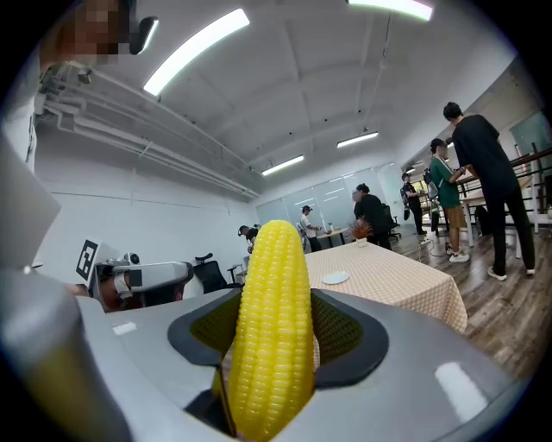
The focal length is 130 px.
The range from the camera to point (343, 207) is three hundred seventy-nine centimetres.
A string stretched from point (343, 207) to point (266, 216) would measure two hundred sixty-two centimetres.
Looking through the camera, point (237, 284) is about two hundred five centimetres away.
